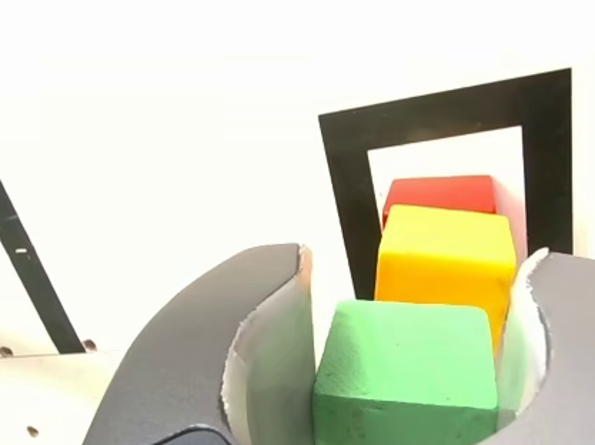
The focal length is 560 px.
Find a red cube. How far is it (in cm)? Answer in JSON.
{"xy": [467, 193], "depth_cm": 21.8}
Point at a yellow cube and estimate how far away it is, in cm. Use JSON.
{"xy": [445, 257], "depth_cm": 16.8}
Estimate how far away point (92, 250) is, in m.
0.295
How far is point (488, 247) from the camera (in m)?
0.172
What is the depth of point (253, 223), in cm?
26.4
